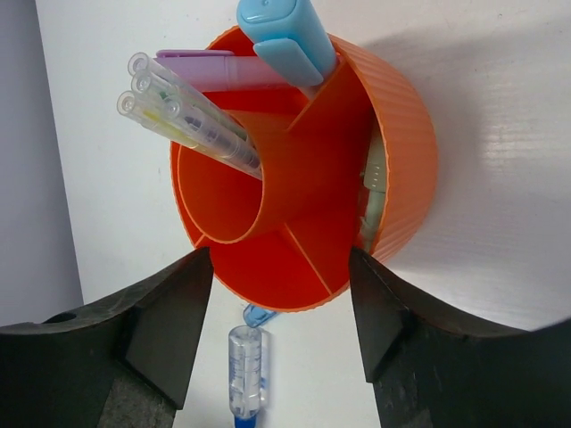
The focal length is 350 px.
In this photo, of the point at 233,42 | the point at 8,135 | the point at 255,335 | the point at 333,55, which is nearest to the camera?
the point at 333,55

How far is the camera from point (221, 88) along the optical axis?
18.6cm

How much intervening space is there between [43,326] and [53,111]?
25.51 inches

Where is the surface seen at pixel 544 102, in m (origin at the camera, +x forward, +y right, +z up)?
(0.176, 0.128, 0.055)

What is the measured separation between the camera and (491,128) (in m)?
0.193

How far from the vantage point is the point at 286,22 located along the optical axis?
0.343ft

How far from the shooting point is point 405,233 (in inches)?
6.91

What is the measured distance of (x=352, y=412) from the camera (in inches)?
11.17

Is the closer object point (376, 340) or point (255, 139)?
point (376, 340)

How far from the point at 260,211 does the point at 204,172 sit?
54mm

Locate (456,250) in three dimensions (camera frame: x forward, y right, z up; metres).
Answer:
(0.214, 0.100, -0.024)

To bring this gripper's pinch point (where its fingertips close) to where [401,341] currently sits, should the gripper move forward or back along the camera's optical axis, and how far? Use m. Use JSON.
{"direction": "back", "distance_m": 0.074}

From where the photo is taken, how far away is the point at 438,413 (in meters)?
0.063

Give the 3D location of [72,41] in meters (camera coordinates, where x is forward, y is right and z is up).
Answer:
(0.496, -0.316, 0.244)

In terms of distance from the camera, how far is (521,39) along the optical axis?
178 millimetres

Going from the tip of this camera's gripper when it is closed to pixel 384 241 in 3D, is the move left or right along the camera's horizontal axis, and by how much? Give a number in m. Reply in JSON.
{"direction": "right", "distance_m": 0.045}

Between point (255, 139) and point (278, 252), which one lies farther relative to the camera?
point (278, 252)

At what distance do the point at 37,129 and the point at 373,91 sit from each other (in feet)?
2.236

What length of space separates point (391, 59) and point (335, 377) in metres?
0.246

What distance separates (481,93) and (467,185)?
5.2 cm

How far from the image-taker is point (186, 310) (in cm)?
11.5

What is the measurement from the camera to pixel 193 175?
0.184m

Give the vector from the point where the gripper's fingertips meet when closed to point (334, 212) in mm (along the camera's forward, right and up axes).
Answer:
(48, 29, 18)

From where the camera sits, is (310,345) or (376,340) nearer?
(376,340)

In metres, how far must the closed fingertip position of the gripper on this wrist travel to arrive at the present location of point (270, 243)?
0.103

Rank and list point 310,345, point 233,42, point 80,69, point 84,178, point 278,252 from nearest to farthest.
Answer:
point 233,42
point 278,252
point 310,345
point 80,69
point 84,178

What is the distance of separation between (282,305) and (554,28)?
0.194m
